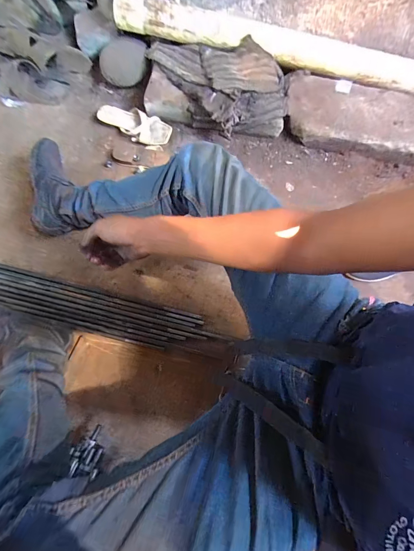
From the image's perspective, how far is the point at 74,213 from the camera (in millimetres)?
709

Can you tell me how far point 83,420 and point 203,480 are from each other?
1.480 ft

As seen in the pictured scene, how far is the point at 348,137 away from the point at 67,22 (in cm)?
104.7

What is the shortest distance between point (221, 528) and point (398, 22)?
125.6cm

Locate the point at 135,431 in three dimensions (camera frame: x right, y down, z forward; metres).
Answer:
(-0.163, 0.355, 0.657)

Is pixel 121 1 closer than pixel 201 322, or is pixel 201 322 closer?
pixel 201 322

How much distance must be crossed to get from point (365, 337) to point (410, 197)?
0.166 meters

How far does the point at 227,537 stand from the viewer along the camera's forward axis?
0.302 m

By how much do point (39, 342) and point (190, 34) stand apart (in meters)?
0.936

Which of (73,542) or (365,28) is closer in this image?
(73,542)

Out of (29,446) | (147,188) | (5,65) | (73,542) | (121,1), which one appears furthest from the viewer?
(5,65)

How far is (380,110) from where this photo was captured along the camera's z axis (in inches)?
32.32

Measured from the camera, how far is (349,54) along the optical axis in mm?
818

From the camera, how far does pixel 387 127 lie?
2.658ft

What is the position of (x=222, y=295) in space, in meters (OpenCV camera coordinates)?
(0.040, 0.051, 0.746)

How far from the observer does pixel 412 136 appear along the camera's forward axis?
0.802 m

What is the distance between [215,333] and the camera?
0.715 meters

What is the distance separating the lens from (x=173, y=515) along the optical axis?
301 millimetres

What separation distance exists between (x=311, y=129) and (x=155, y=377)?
790 mm

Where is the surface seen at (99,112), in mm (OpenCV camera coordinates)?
(-333, -507, 895)

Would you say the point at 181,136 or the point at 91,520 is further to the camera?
the point at 181,136

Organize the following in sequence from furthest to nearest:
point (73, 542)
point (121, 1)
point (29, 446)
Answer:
point (121, 1) → point (29, 446) → point (73, 542)

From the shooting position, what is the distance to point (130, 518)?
0.945 ft
